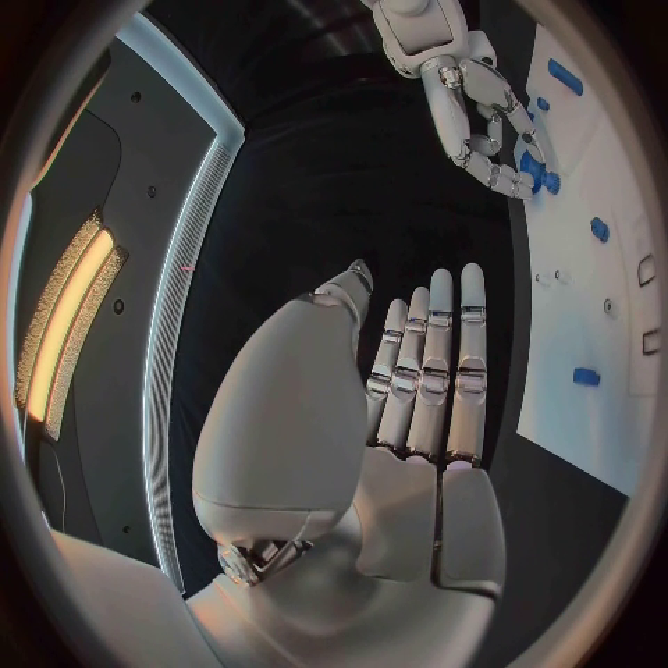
> dist the point at (423, 152) to the point at (327, 234) in centimetres? Round it.
46 cm
> Does the point at (439, 202) appear closer to the camera than the point at (231, 356) in this picture?
Yep
> Is the point at (327, 234) less than 40 cm out from the lens?
Nope
> For this image, determine the depth of the point at (365, 210). (in centimetres) Round it.
60 cm
> Would you say the point at (312, 247) sits under 100 cm away from the camera?
Yep
> distance camera the point at (201, 178)
(in centimetres) Round it.
104 cm
> How far does the camera sit from the point at (423, 152) in centimetres? Round it.
54 cm
> What's the 3D distance the point at (439, 202) to the point at (201, 178) in centimetres? Round it.
161 cm
